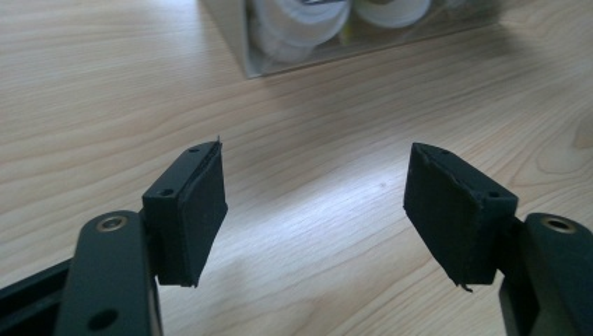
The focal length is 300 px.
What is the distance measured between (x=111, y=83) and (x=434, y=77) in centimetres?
22.7

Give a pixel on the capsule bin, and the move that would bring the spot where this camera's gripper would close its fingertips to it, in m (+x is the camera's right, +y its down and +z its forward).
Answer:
(280, 48), offset (-0.020, -0.073, 0.069)

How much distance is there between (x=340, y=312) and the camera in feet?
0.44

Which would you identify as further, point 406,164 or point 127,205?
point 406,164

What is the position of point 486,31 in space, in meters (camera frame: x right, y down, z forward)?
(0.176, -0.127, 0.280)

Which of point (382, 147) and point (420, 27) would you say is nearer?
point (382, 147)

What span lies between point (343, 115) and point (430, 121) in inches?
2.41

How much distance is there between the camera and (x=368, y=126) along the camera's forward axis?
197 mm

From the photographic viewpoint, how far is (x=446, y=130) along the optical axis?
20.4 cm

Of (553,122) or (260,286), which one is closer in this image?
(260,286)

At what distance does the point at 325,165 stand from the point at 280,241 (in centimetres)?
5.2

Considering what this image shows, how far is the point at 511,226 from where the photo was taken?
0.07 metres

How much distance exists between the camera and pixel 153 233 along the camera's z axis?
0.07 m

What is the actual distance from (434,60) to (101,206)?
25.2 centimetres

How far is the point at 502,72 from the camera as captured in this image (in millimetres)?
250

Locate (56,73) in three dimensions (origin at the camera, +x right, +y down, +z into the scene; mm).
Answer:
(-150, -59, 188)

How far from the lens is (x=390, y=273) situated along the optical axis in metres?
0.15

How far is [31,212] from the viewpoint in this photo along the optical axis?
14.2 cm
